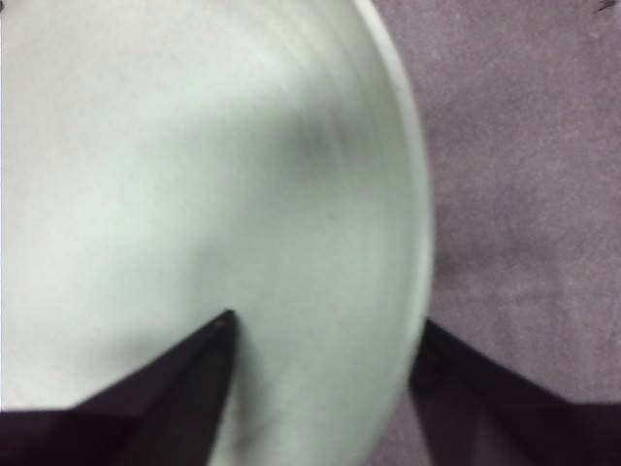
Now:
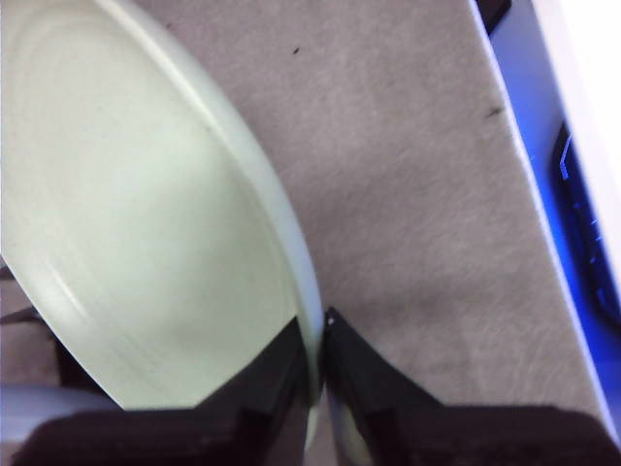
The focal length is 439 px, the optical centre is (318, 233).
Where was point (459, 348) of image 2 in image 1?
[550, 277]
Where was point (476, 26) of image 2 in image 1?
out of view
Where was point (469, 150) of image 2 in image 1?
[573, 53]
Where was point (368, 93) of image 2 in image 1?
out of view
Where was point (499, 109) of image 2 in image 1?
[611, 1]
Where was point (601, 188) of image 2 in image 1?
out of view
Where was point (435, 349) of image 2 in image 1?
[522, 278]
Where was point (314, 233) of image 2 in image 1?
hidden
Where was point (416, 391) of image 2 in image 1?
on the gripper
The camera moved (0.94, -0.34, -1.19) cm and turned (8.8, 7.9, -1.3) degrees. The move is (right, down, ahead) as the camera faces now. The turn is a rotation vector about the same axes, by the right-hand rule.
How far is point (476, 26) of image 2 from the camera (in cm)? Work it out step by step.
In image 1: out of view, so can't triangulate
Estimated depth ≈ 28.5 cm
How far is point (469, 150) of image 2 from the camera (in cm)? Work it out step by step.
In image 1: (573, 53)
Lens distortion: small
Corrected for the turn = (573, 53) rotated by (-8.8, -7.9, 1.3) degrees = (491, 141)
Disparity in x = 491 - 469 = 22 px
Pixels from centre = 491 - 318 = 173 px
Depth = (focal length × move right - pixels from centre × move ahead) / disparity = (439 × 0.94 - 173 × (-1.19)) / 22 = (412.66 - (-205.87)) / 22 = 618.53 / 22 = 28.1 cm
